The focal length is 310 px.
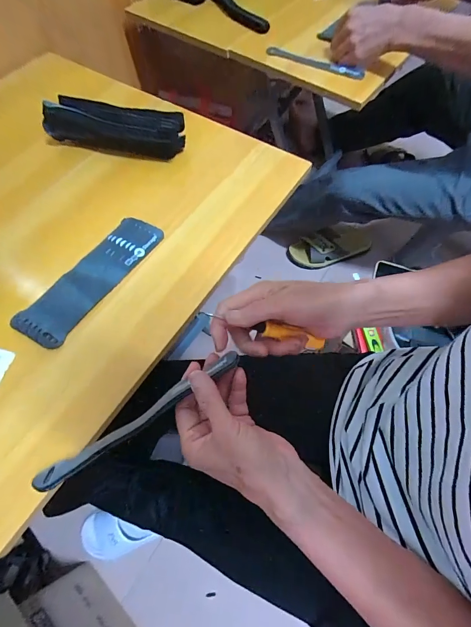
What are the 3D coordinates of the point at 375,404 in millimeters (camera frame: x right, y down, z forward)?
(158, 103, 355)

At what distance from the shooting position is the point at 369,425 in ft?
1.12

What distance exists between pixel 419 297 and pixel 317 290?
0.10 metres

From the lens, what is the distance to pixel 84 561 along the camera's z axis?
2.242 feet

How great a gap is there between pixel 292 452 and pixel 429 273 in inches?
8.43

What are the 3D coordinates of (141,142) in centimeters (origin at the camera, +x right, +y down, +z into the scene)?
(-14.5, -26.4, 48.4)

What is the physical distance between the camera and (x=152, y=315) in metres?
0.38

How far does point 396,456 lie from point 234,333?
0.640 ft

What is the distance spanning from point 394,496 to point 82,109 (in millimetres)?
625

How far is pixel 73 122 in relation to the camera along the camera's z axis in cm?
46.4

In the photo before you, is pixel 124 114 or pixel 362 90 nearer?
pixel 124 114

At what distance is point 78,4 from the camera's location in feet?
2.55

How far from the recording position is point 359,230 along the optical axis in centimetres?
98.0

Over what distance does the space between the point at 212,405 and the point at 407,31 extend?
2.161 feet

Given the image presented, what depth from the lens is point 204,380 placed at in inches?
10.17

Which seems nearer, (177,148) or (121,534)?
(177,148)

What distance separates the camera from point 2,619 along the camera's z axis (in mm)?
390

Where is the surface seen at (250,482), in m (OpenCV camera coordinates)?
(0.011, 0.121, 0.225)

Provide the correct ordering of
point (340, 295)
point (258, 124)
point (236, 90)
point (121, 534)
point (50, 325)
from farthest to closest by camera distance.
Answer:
point (258, 124)
point (236, 90)
point (121, 534)
point (50, 325)
point (340, 295)

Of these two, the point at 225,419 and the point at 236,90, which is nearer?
the point at 225,419

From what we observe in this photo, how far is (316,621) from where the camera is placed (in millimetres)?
370

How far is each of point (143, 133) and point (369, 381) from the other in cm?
47.5

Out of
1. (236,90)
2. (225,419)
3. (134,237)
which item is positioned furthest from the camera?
(236,90)
